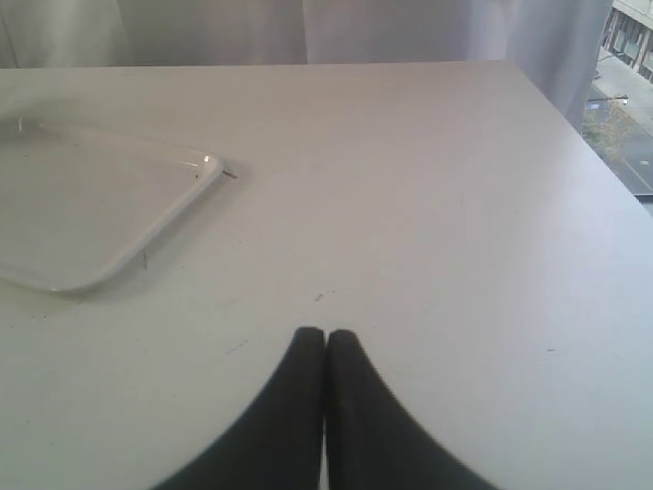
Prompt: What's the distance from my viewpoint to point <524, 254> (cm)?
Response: 36.8 cm

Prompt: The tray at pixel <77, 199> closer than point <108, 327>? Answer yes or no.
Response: no

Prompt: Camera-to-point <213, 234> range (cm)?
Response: 40.1 cm

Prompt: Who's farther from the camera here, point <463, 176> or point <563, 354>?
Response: point <463, 176>

